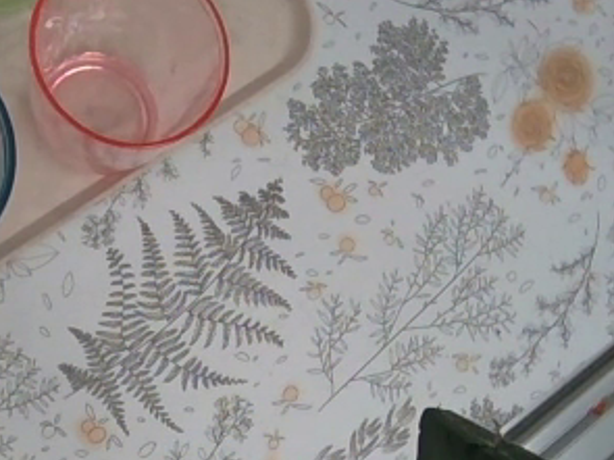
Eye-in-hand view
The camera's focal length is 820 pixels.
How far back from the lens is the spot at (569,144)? roughly 54.0 centimeters
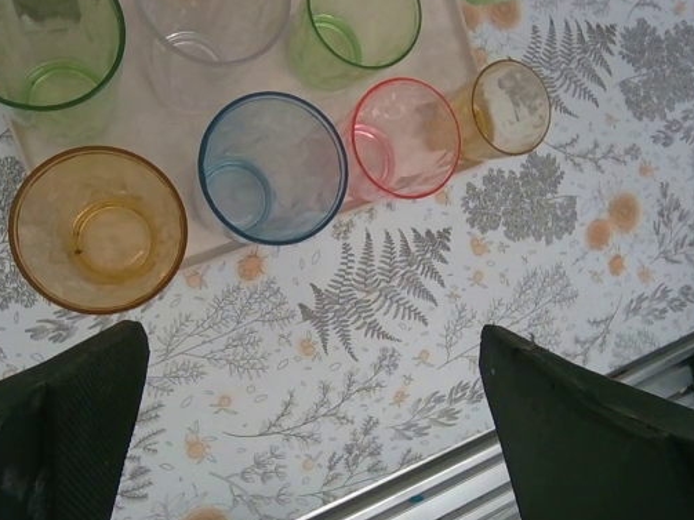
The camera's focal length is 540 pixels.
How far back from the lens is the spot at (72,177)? roughly 28.5 centimeters
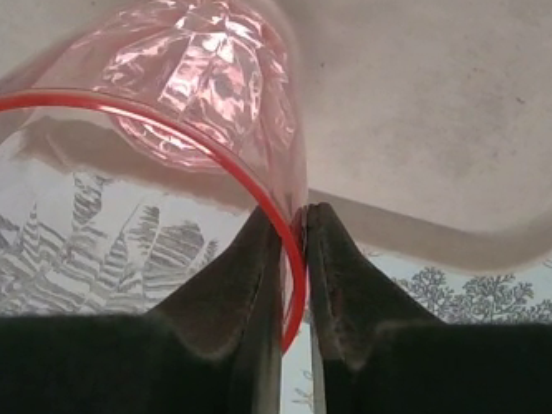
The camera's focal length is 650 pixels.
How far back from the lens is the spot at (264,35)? roughly 19.7 centimeters
